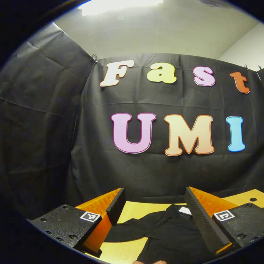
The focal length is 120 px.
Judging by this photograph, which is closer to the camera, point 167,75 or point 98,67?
point 167,75

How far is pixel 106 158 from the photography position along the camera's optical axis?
30.85 inches

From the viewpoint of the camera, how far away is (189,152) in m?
0.65

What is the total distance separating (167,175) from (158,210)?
0.27 m

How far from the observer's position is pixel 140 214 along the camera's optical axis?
0.45 metres

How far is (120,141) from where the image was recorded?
771 mm

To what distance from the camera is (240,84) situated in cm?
59.8

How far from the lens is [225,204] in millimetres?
62

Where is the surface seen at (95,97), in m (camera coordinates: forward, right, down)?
(0.897, -0.309, -0.316)

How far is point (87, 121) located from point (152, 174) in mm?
645

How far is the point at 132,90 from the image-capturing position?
0.83 meters

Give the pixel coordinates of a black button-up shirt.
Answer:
[167, 231]

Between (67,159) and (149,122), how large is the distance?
0.69m

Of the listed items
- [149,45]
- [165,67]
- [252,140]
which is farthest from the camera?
[149,45]

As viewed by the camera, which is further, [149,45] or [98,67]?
[149,45]

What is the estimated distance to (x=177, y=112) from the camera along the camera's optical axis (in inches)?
28.17

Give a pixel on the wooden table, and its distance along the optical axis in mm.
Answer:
(132,210), 486 mm

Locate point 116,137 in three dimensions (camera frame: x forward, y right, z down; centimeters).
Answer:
(78.3, -10.4, 4.3)

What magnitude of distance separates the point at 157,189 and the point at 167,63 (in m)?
1.12

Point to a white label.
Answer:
(184, 210)
